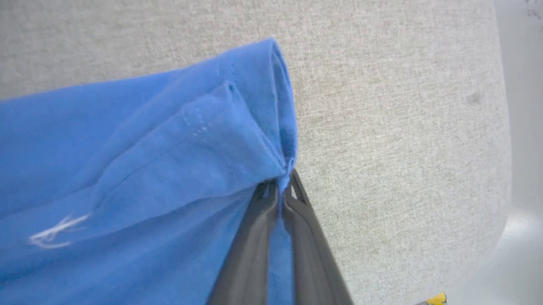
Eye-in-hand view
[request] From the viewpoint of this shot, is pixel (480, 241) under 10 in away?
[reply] yes
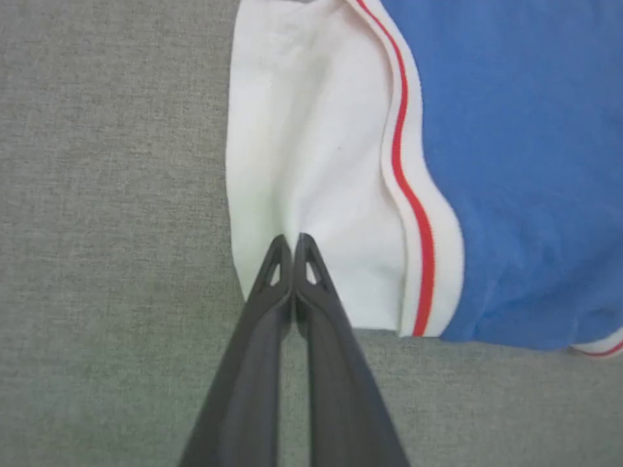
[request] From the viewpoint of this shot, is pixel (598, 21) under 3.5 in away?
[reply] no
